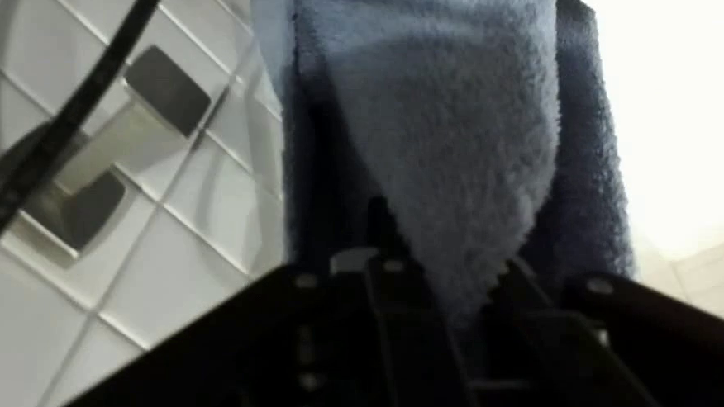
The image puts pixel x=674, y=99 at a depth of 150 cm.
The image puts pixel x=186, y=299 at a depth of 29 cm.
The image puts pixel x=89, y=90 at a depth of 30 cm.
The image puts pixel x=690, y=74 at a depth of 146 cm.
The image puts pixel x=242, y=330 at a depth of 10 cm.
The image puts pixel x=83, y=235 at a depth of 24 cm.
